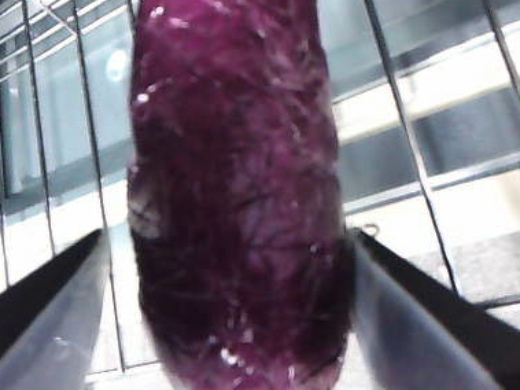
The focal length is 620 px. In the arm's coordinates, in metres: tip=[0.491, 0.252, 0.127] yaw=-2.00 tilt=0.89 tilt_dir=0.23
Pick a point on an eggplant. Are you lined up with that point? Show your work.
Eggplant: at (236, 140)
Spot straight below the gripper: (236, 273)
Offset right in the picture ≈ 0.013 m
Offset up in the picture ≈ 0.021 m
Picture right, in the arm's axes = (cos(yaw), sin(yaw)) = (cos(-2.00), sin(-2.00)) = (-0.416, -0.909)
Picture up, in the arm's axes = (-sin(yaw), cos(yaw)) = (0.909, -0.416)
Move = offset right * picture right + offset up * picture up = 0.013 * (-0.416, -0.909) + 0.021 * (0.909, -0.416) = (0.014, -0.021) m
New position = tip + move = (0.491, 0.252) + (0.014, -0.021) = (0.505, 0.231) m
Length of the move = sqrt(0.014^2 + (-0.021)^2) = 0.025 m
Lined up (within 0.02 m)? 0.025 >= 0.02, so no
